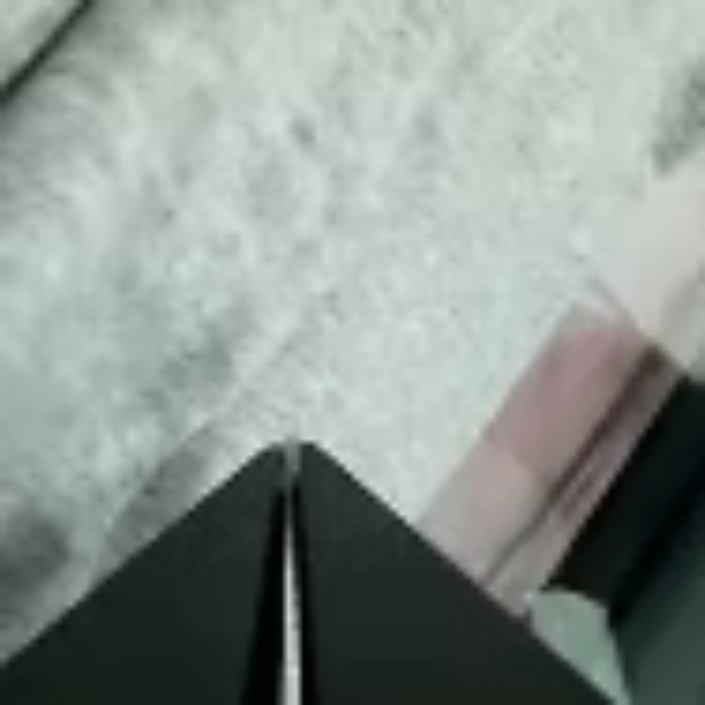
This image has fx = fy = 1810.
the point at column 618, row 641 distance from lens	0.40 metres
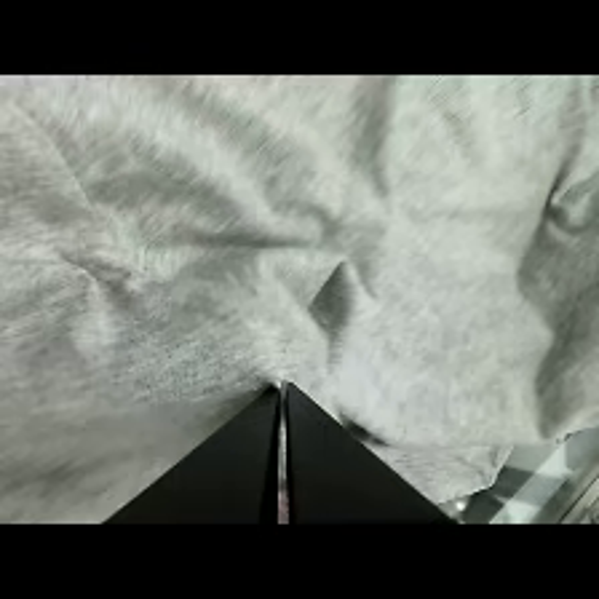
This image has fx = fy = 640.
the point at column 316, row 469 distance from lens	0.13 metres
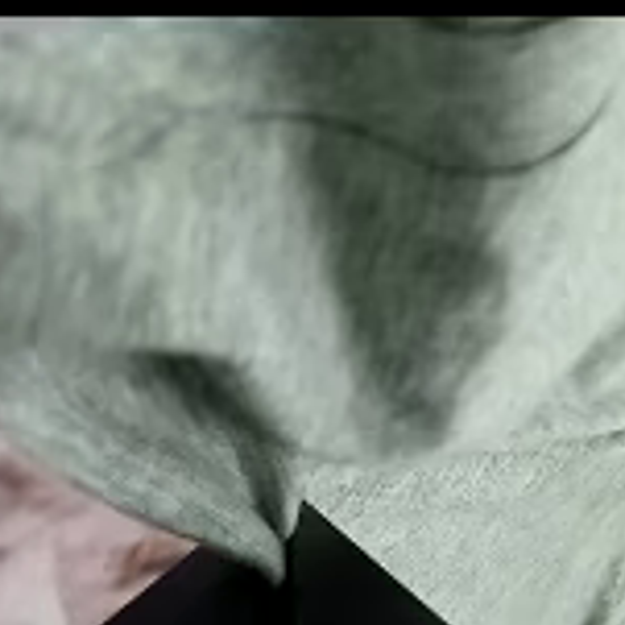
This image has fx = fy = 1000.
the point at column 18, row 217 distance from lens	0.12 metres
